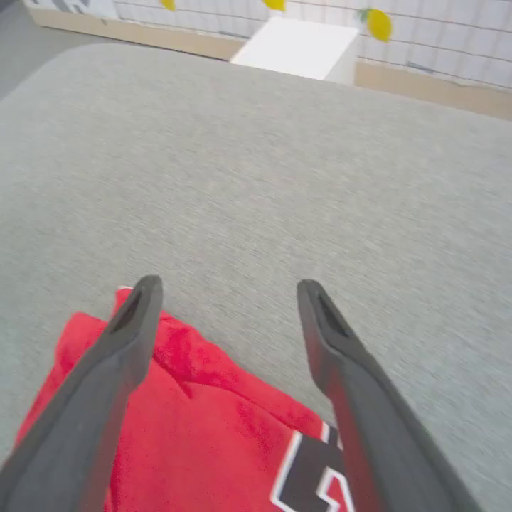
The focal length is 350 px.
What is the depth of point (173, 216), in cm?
28.5
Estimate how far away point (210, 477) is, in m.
0.174
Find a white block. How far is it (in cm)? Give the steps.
Position in the image: (303, 48)
Opposite edges: (248, 41), (356, 56)
Size in pixels = sqrt((356 - 248)^2 + (56 - 41)^2) = 109 px
Actual size: about 24.9 cm
Depth = focal length * actual size / size in pixels = 350 * 24.9 / 109 = 80.0 cm
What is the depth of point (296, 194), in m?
0.270
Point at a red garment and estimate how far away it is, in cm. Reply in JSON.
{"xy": [217, 454], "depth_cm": 17.7}
